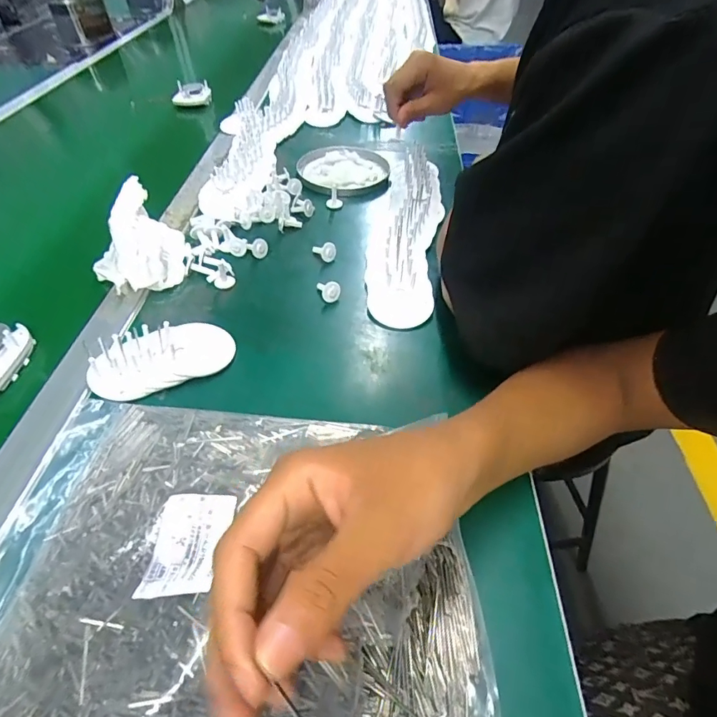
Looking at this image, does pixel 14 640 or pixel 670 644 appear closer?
pixel 14 640

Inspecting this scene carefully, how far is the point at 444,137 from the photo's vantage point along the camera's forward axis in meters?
0.719

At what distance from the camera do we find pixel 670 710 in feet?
1.085

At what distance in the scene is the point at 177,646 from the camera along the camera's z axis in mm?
222

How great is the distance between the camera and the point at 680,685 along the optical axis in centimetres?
34.5

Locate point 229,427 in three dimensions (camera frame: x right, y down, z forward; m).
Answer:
(-0.094, 0.050, 0.328)

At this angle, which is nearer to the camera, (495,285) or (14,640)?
(14,640)

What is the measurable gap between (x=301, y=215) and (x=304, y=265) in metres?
0.093

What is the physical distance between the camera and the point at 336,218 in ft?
1.818

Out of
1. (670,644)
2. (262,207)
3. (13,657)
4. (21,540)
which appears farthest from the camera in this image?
(262,207)

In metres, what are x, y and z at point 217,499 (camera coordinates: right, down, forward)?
(-0.081, 0.081, 0.258)

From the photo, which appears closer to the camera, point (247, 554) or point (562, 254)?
point (247, 554)

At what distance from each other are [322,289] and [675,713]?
1.442 ft

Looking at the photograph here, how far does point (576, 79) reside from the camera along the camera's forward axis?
21.2 cm

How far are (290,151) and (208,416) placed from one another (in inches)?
19.37

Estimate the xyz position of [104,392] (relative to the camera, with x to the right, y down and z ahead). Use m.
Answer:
(-0.199, 0.027, 0.353)

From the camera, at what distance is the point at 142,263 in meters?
0.429

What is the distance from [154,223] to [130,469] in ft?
0.901

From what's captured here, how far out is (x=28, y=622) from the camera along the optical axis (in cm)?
22.9

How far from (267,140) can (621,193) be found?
1.773ft

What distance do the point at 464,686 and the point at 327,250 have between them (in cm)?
39.0

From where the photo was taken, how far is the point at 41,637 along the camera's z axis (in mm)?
225

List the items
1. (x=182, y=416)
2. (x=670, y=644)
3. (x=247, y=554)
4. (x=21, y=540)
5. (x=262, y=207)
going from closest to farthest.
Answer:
(x=247, y=554) → (x=21, y=540) → (x=182, y=416) → (x=670, y=644) → (x=262, y=207)
